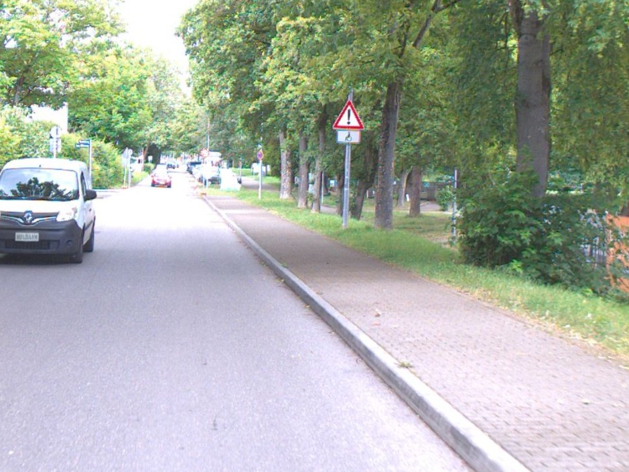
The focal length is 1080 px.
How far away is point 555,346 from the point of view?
949 cm

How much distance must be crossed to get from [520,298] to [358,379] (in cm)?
491

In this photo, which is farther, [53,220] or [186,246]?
[186,246]

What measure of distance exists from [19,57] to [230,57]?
701 inches

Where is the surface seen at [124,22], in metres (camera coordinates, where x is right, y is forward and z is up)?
(-10.00, 56.11, 10.75)

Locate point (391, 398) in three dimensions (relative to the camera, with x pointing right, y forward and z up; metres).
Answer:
(0.54, 7.84, -1.10)

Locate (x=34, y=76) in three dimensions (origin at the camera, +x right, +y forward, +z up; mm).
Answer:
(-15537, 58765, 8403)

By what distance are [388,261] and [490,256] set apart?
171cm

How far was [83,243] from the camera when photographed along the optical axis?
18840mm

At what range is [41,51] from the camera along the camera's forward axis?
54127 mm

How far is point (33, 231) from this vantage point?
1850cm

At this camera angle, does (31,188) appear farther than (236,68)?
No

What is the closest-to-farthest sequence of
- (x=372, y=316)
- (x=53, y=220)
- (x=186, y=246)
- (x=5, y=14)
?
(x=372, y=316), (x=53, y=220), (x=186, y=246), (x=5, y=14)

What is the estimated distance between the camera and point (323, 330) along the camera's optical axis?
36.4 ft

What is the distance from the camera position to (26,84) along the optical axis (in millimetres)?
57553

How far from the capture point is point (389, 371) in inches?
341

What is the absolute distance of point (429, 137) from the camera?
34.9 meters

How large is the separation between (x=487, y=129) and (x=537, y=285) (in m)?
3.59

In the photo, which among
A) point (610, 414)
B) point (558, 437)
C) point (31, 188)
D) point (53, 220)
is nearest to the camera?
point (558, 437)

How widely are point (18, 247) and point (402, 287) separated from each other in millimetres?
7558

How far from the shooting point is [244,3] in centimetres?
4252

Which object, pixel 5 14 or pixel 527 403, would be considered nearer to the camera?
pixel 527 403

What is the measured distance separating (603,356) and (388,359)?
175 cm
